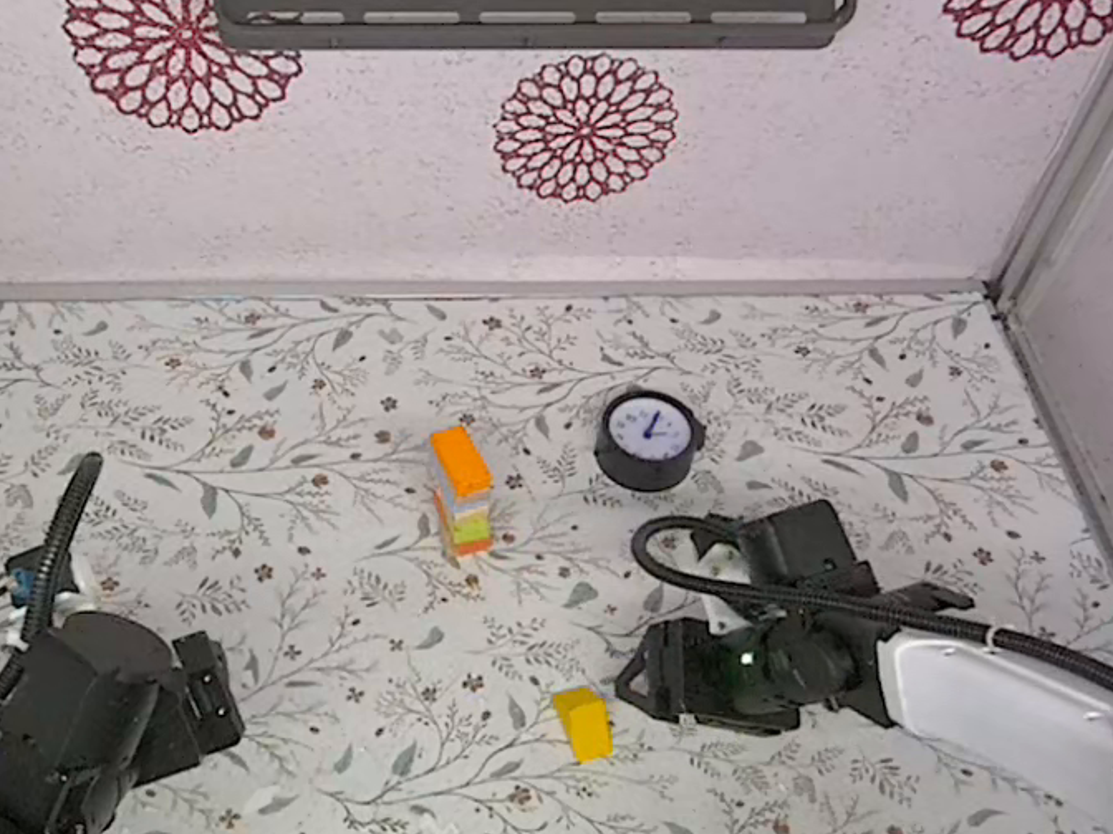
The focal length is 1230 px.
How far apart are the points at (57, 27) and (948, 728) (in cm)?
86.4
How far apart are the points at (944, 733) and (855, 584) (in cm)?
13.2
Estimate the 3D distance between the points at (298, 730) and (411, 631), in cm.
12.3
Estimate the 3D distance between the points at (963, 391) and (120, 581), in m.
0.80
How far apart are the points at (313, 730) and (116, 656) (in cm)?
38.9
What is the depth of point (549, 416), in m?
1.14
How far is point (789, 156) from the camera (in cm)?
117.4
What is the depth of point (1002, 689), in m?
0.58
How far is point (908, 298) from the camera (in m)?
1.24
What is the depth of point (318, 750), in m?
0.93
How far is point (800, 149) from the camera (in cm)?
117.0
